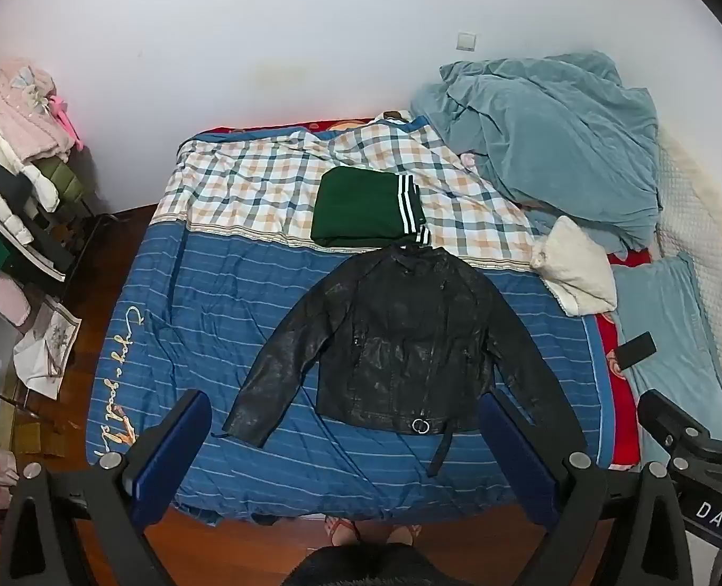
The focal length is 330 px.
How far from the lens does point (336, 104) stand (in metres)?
1.233

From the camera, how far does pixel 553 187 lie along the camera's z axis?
829 millimetres

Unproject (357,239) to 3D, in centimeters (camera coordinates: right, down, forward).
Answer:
(-1.0, -14.9, 89.0)

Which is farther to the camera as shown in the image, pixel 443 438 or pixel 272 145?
pixel 272 145

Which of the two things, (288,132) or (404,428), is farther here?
(288,132)

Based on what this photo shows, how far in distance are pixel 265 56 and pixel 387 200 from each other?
0.822 m

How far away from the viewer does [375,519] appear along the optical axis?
610mm

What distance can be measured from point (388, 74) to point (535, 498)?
4.647 feet

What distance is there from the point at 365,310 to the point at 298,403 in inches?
10.80

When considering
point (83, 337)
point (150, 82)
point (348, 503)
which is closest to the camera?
point (348, 503)

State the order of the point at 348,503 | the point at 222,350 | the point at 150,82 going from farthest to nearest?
the point at 150,82 > the point at 222,350 > the point at 348,503

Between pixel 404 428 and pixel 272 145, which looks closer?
pixel 404 428

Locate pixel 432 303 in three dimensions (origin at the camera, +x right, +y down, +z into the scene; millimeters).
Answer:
(177, 25, 793)

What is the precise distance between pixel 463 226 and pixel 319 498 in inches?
32.30

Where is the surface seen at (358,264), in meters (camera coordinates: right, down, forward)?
(-0.007, -0.074, 0.857)

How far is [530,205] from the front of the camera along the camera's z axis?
3.068ft

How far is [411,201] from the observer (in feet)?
3.046

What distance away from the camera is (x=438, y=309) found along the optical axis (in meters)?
0.786

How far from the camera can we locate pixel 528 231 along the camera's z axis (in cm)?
91.4

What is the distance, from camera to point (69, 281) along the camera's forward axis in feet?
4.003

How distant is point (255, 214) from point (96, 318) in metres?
1.182

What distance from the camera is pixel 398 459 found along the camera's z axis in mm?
607

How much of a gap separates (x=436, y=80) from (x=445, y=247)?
0.801 m
